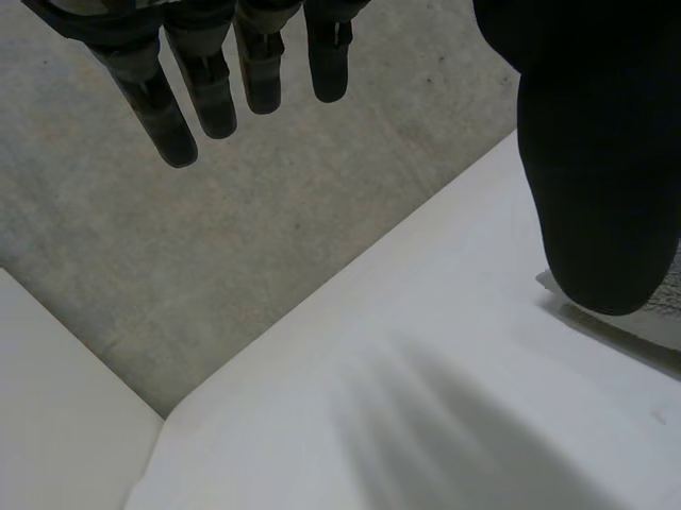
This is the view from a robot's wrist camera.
Question: Answer this for the image: the spot at (184, 342) closer to the camera than the spot at (410, 277)?
[A] Yes
[B] No
Answer: [B] No

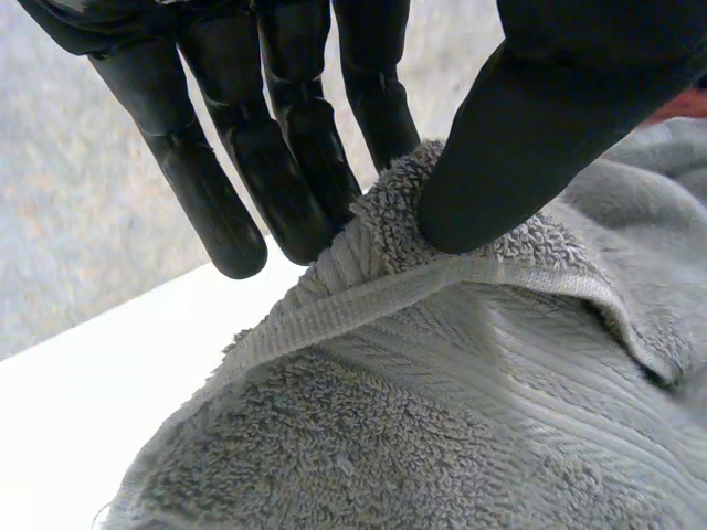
Question: Answer this for the image: the spot at (22, 455) closer to the camera than the spot at (431, 66)?
[A] No
[B] Yes
Answer: [B] Yes

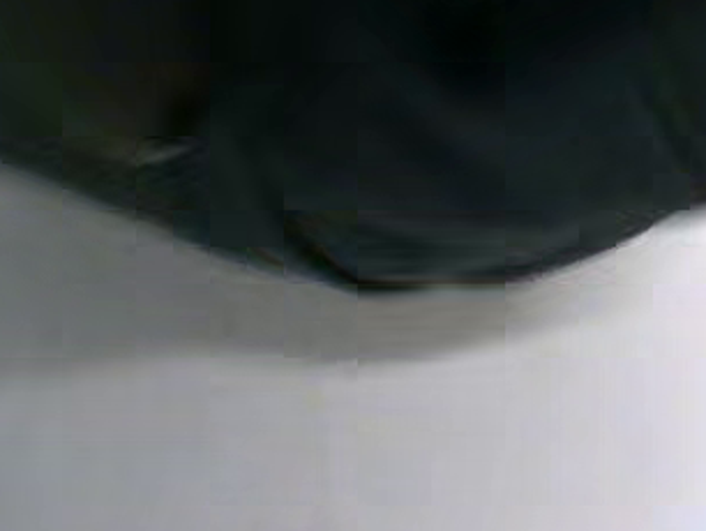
Question: Answer this for the image: the spot at (324, 312) closer to the camera than the spot at (614, 391)?
[A] No
[B] Yes
Answer: [B] Yes

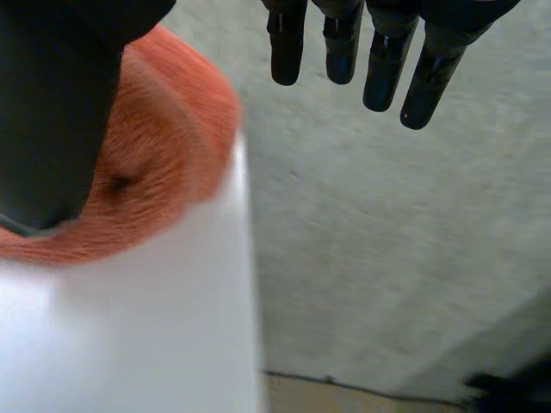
Question: Answer this for the image: the spot at (405, 292) closer to the camera than the spot at (424, 343)?
[A] No
[B] Yes
Answer: [B] Yes

